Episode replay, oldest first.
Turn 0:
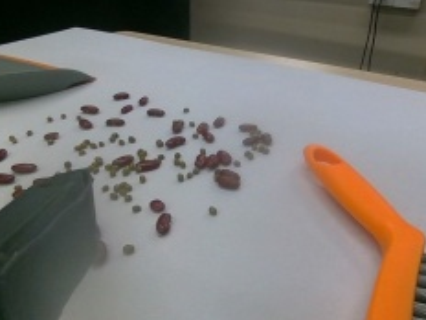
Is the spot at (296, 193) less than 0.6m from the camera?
yes
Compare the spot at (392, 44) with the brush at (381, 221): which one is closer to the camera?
Going with the brush at (381, 221).
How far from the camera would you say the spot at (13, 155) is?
Its depth is about 0.306m.
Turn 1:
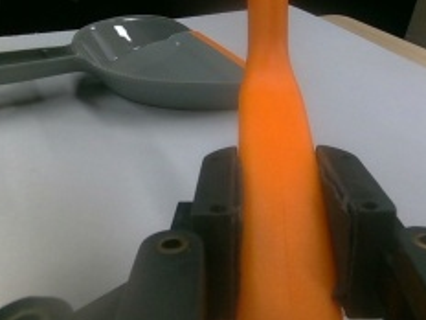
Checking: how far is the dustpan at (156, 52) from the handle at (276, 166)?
About 0.333m, straight-line.
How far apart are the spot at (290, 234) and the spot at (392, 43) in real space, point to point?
0.492m
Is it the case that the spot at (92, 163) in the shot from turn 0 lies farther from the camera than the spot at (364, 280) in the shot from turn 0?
yes
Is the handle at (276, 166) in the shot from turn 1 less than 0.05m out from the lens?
no
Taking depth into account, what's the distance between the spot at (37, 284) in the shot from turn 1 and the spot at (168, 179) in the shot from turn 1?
roughly 0.089m
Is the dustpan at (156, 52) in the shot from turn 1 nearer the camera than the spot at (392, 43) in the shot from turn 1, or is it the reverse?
the dustpan at (156, 52) in the shot from turn 1
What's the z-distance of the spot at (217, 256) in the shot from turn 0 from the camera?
It's about 0.203m away.
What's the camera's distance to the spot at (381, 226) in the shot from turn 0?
Its depth is about 0.200m.
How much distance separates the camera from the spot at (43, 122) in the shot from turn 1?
Looks like 0.296m.
